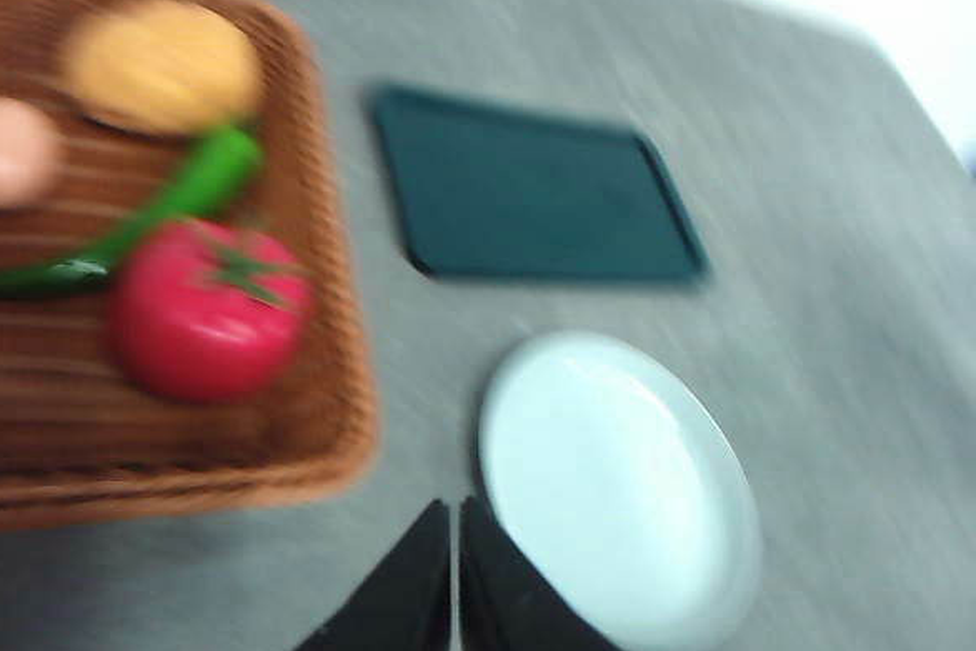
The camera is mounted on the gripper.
### Would shoving the glossy red tomato at pixel x=212, y=300 rightward bring it closer to the middle of the picture?
yes

### If the glossy red tomato at pixel x=212, y=300 were shoved to the right across the picture, would it head toward the edge or the middle?
the middle

### Cropping away the half of the image with the green pepper at pixel x=222, y=162, which half would be kept, right or left?
right

